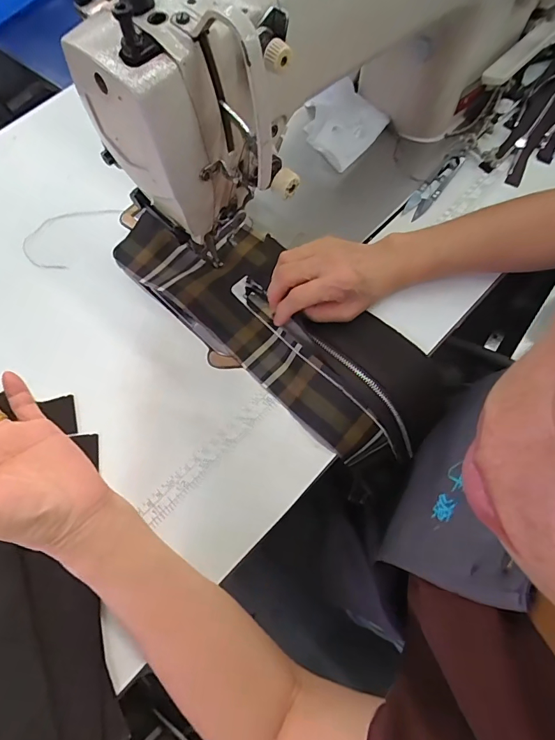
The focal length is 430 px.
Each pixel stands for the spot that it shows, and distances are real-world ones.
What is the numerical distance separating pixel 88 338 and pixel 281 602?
0.818 meters

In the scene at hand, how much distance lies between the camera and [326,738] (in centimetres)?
26.4

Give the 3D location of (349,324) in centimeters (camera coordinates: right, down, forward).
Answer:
(6.8, -4.3, 39.7)

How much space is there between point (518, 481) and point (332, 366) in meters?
0.289

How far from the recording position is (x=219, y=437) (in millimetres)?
369

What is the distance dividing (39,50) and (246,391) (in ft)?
3.272

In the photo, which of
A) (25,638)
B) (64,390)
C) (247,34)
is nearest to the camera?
(247,34)

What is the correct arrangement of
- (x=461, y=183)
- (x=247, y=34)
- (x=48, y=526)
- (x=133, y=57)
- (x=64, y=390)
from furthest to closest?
(x=461, y=183) > (x=64, y=390) > (x=48, y=526) > (x=133, y=57) > (x=247, y=34)

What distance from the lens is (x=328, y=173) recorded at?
469 mm

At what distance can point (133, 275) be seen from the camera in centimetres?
42.6

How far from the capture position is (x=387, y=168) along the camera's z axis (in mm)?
476

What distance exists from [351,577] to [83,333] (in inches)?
15.13

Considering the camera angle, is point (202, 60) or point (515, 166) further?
point (515, 166)

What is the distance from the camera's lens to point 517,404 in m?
0.091

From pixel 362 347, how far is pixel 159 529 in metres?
0.233

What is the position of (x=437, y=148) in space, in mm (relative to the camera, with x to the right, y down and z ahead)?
(182, -252, 486)

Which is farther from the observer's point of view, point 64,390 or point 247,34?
point 64,390

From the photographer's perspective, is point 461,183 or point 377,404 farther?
point 461,183

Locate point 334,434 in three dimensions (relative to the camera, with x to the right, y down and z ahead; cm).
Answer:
(4.8, 5.5, 36.2)

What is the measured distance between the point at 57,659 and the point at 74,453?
6.21 inches

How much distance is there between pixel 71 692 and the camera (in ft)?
1.007

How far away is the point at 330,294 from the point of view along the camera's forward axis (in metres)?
0.358

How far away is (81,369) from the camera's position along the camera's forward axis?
0.389 meters
